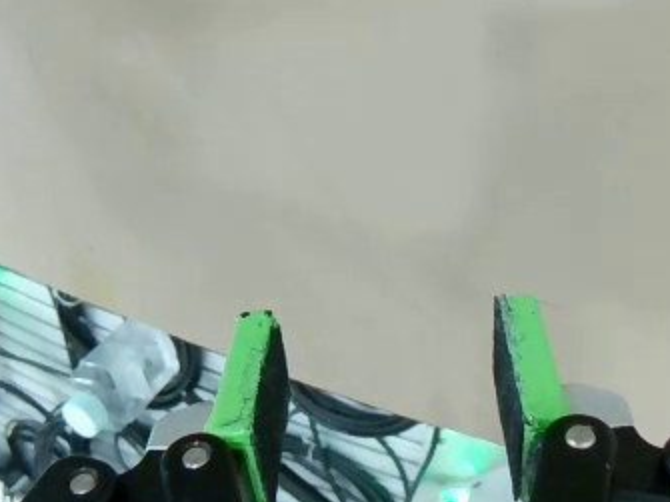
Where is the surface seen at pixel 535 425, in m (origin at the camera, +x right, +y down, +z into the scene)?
(0.030, 0.027, 0.107)

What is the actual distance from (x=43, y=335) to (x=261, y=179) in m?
0.534

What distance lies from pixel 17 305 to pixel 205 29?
1.873 ft

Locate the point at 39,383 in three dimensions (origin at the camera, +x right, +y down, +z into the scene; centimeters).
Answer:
(-38.4, 17.6, 88.2)

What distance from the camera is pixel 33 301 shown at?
0.796 meters

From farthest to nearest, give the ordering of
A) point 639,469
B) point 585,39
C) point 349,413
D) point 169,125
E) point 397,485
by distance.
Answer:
1. point 397,485
2. point 349,413
3. point 169,125
4. point 585,39
5. point 639,469

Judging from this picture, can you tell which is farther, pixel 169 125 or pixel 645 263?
pixel 169 125

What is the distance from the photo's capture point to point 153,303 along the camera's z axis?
1.650ft

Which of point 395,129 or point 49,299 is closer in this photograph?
point 395,129

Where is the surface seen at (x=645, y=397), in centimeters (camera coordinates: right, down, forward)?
(17.7, 8.7, 38.6)

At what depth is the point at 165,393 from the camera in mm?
759

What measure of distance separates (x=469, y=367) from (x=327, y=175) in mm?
142

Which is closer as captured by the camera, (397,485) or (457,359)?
(457,359)

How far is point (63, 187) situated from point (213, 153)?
138 mm

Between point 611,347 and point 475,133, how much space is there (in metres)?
0.143

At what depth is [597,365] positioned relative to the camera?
387 mm

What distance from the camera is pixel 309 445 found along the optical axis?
28.75 inches

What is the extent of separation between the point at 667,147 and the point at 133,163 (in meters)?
0.313

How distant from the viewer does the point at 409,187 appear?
0.377 meters

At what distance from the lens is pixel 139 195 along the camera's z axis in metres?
0.455

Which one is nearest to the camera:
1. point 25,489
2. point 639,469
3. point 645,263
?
point 639,469

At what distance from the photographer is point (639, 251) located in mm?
344

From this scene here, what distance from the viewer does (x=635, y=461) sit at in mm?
99
